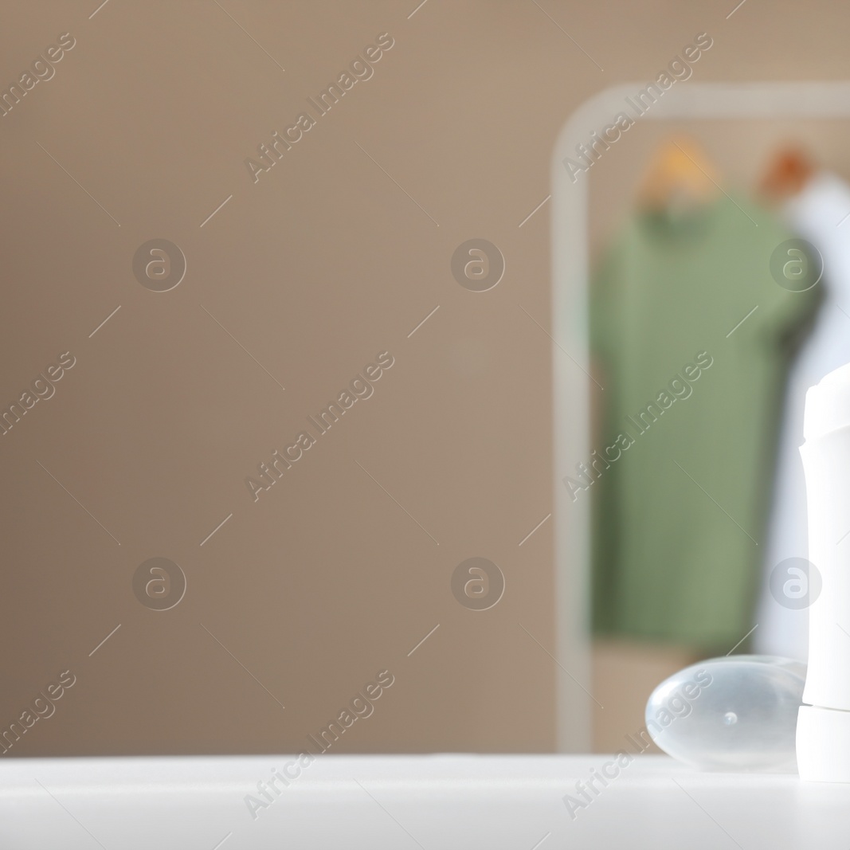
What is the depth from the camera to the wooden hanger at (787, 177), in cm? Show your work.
Edge pixels: (804, 150), (766, 201)
Actual span across the line of sight ≈ 5.1 cm
Apparent span = √((804 - 766)² + (201 - 150)²) = 64 px
Focal length ≈ 3390 px
Distance = focal length · actual span / apparent span = 3390 · 5.1 / 64 = 270.1 cm
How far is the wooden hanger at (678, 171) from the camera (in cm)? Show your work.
Edge pixels: (641, 187), (719, 187)
Actual span across the line of sight ≈ 6.4 cm
Apparent span = 719 - 641 = 78 px
Distance = focal length · actual span / apparent span = 3390 · 6.4 / 78 = 278.2 cm
